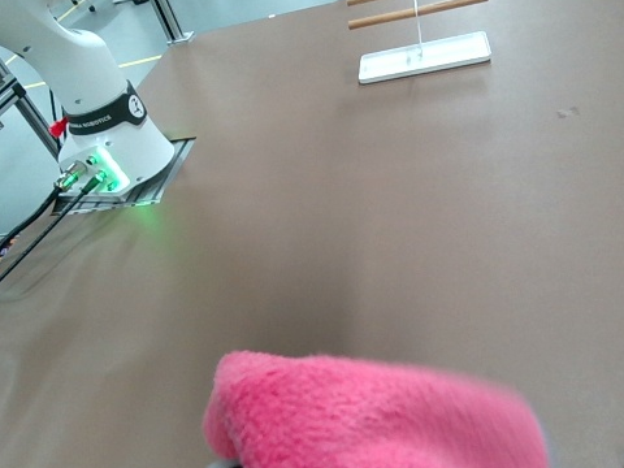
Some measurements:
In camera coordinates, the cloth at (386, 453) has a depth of 105 mm.
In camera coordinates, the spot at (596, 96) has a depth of 723 mm.
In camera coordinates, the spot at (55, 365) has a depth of 616 mm.
